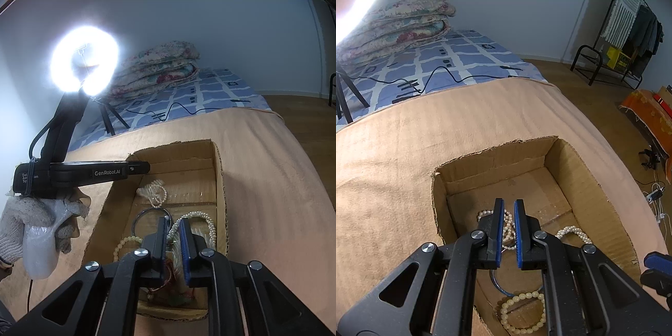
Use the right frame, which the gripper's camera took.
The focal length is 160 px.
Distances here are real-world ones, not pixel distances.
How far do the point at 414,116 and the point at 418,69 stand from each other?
1.029ft

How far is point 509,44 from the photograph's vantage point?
4.030ft

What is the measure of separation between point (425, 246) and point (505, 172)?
15.4cm

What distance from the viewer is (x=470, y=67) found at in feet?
1.44

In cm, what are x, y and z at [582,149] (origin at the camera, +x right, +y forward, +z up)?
(15.5, 28.6, 3.6)

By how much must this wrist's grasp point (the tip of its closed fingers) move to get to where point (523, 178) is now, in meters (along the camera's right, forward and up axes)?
(0.024, 0.093, 0.016)

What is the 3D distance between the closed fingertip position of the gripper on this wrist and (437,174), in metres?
0.07

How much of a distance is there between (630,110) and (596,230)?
60.59 inches

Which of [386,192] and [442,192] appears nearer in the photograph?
[442,192]

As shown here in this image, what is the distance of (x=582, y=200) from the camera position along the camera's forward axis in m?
0.19

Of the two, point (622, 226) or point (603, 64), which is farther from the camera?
point (603, 64)

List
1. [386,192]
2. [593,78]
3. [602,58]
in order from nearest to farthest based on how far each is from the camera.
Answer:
[386,192], [602,58], [593,78]

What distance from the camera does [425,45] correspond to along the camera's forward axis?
57.4cm

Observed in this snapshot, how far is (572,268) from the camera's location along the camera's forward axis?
0.06 meters

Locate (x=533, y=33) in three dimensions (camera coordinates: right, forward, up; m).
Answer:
(0.286, 1.164, 1.365)

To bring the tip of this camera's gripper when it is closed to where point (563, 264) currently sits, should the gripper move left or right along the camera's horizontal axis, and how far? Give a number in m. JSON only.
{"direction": "right", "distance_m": 0.023}

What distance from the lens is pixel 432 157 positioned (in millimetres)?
229

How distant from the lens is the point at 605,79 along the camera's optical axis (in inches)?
62.18

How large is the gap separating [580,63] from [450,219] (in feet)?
7.63

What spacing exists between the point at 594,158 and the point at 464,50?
2.232 ft

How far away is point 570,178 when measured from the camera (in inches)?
8.06

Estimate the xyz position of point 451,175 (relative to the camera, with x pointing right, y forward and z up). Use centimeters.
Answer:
(-5.8, 17.2, -0.9)

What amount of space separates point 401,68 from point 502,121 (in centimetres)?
49.6

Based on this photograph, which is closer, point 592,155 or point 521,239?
point 521,239

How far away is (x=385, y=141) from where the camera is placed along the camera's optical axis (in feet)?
0.74

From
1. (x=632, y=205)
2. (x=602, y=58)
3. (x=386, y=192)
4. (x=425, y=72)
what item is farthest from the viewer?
(x=602, y=58)

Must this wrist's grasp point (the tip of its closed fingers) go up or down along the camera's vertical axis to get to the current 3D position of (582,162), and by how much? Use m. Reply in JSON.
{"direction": "up", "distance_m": 0.037}
